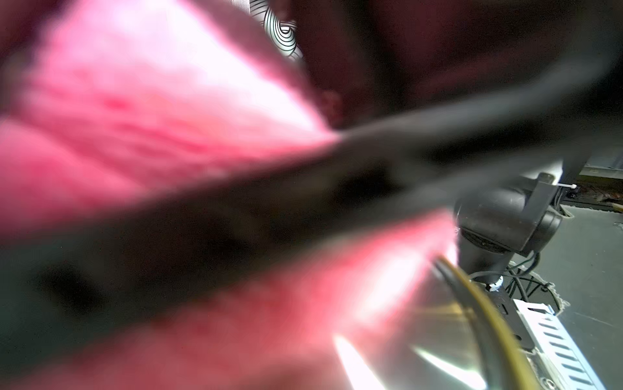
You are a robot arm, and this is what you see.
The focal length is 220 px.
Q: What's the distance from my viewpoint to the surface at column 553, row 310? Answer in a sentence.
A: It's about 27.8 centimetres away.
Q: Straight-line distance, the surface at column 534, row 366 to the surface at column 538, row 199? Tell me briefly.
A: Just about 16.1 centimetres.
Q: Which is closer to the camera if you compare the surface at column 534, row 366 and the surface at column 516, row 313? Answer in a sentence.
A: I'd say the surface at column 534, row 366.
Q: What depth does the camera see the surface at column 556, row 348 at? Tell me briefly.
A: Estimated at 23.8 centimetres.
